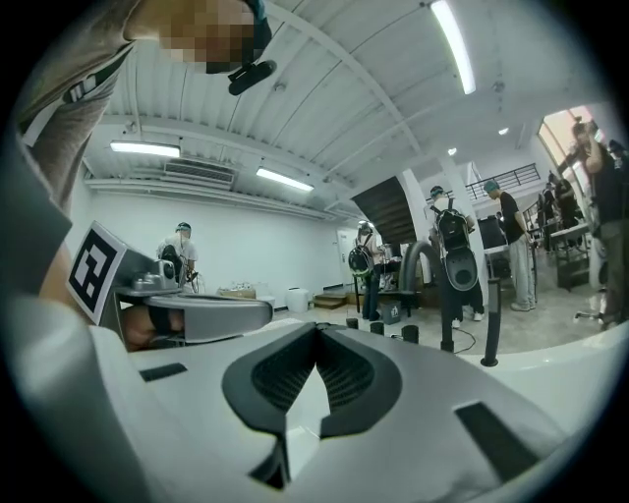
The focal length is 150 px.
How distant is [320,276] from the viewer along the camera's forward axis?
4.308 metres

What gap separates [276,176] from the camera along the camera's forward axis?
2391mm

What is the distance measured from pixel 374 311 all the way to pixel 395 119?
2.869 metres

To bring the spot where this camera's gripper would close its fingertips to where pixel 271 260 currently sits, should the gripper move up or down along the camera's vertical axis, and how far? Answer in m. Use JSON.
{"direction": "down", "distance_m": 0.242}

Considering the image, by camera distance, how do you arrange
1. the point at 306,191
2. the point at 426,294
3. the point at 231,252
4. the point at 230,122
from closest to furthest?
the point at 230,122 < the point at 426,294 < the point at 231,252 < the point at 306,191

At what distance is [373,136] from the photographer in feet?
6.672

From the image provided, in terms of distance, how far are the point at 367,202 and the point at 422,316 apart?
3061mm

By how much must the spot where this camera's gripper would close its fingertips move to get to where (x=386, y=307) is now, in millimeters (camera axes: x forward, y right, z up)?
(1760, 1007, -763)

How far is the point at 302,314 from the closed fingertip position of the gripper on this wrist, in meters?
3.109

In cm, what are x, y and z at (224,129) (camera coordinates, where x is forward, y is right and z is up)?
(159.0, -130.3, 172.5)

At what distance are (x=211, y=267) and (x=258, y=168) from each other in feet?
6.878

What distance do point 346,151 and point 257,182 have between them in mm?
1956

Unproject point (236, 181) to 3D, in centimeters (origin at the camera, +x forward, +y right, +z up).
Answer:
(279.7, -168.2, 144.2)

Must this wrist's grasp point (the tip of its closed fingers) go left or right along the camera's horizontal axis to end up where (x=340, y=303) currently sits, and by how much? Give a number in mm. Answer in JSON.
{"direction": "right", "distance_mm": 592}

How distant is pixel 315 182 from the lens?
3.248 meters

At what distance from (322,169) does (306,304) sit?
9.510ft

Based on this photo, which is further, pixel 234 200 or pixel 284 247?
pixel 284 247

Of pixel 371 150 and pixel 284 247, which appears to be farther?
pixel 284 247

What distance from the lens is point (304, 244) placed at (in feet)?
13.667

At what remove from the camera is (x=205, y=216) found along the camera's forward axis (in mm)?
2694

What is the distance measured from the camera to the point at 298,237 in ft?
13.428

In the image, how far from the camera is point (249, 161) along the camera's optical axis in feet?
7.682

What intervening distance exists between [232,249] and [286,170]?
6.542 feet

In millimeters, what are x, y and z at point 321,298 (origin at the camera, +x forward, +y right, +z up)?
(3581, 173, -1241)

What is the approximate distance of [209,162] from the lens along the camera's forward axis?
1.946 m

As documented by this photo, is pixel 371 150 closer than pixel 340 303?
Yes

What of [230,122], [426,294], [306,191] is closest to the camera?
[230,122]
